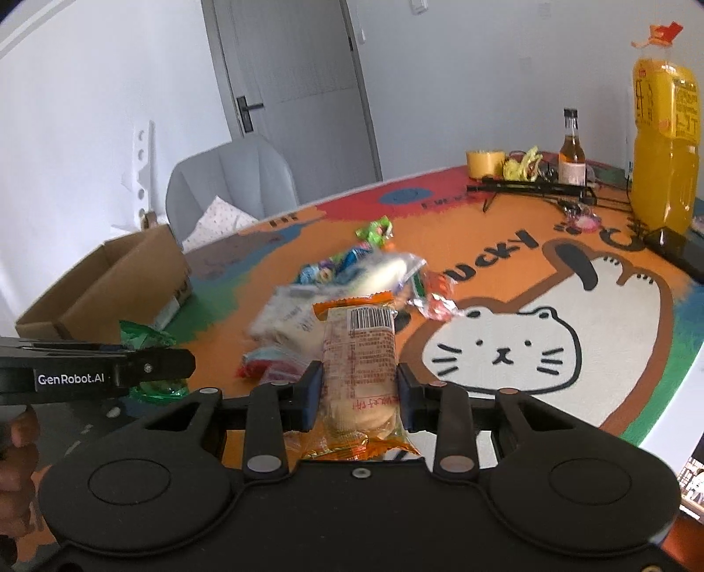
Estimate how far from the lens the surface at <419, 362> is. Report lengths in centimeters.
23.7 centimeters.
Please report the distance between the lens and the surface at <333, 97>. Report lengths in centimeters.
182.7 centimeters.
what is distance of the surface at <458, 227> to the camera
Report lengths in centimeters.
41.9 centimeters.
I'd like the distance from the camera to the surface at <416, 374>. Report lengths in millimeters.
228 millimeters.
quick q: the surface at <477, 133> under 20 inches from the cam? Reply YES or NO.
NO.
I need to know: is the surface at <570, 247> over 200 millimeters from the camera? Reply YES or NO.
YES.
